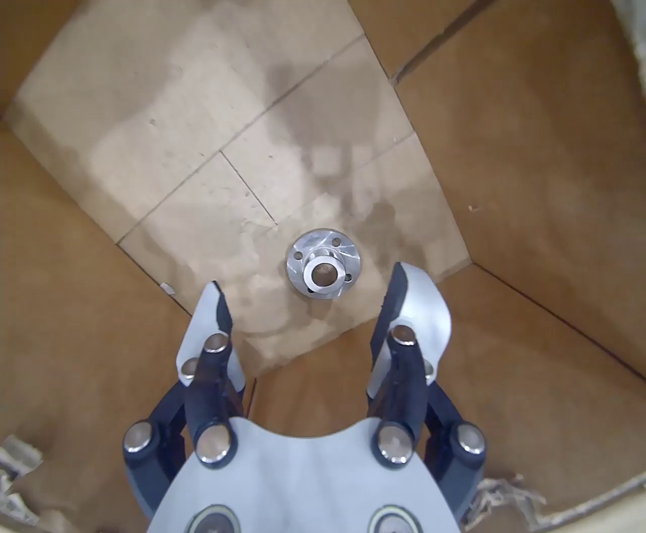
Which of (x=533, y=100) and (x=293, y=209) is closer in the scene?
(x=533, y=100)

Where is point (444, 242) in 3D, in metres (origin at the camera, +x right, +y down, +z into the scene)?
(0.099, -0.016, 0.189)

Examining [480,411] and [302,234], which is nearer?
[480,411]

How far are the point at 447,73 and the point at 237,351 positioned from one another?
24.4 cm

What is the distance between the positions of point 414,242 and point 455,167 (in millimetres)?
67

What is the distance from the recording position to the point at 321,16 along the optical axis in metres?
0.131

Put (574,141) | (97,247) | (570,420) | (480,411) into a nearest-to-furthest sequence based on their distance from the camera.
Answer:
(574,141)
(570,420)
(480,411)
(97,247)

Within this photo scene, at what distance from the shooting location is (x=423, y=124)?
13.8 centimetres

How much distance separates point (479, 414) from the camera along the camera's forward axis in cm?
11.1

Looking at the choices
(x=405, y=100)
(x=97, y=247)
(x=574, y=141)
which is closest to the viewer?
(x=574, y=141)

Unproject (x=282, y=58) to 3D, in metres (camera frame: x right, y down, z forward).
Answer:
(-0.021, -0.122, 0.139)

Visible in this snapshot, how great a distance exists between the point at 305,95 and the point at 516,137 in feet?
0.388

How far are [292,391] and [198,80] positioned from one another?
0.232m

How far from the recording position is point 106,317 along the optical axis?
0.490ft

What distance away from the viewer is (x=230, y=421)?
0.205 feet

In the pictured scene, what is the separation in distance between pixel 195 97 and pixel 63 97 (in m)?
0.090

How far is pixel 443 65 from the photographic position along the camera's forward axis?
0.296 ft

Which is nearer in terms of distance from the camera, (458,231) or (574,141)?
(574,141)

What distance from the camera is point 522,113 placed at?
71mm

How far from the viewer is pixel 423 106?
0.407 ft

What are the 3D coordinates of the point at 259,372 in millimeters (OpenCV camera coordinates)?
(-57, 107, 240)

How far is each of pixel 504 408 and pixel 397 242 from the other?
118 millimetres

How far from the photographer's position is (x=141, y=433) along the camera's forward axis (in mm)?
69
